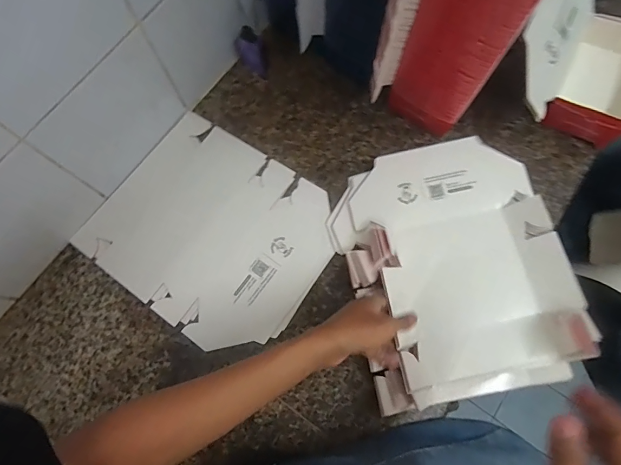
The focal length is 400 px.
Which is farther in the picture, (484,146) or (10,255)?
(484,146)

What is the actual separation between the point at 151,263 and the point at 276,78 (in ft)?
1.265

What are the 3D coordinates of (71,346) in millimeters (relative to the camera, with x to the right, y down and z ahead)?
(-356, 170, 591)

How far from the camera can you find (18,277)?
0.570 m

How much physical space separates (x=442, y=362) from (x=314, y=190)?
1.051ft

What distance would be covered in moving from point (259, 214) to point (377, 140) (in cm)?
23.6

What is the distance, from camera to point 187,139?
67.0 cm

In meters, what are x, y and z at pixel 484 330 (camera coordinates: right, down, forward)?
(0.248, 0.140, 0.567)

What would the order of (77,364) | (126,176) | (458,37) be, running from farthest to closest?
(126,176), (77,364), (458,37)

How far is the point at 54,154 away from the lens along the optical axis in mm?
516

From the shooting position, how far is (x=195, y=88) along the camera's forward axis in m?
0.672

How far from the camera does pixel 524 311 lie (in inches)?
22.42

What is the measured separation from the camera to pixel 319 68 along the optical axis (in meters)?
0.713

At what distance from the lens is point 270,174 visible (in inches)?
25.93

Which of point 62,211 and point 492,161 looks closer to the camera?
point 62,211

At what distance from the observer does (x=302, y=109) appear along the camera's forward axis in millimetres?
690

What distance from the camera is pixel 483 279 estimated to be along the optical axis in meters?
0.587

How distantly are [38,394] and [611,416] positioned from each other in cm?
68.2

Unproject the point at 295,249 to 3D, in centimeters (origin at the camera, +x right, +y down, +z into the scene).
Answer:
(-2.3, 2.7, 61.7)

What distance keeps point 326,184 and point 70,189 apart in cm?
37.5

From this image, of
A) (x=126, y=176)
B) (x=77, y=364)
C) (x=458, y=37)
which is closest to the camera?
(x=458, y=37)

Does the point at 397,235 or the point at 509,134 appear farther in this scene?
the point at 509,134

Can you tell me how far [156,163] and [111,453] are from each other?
45.2 cm
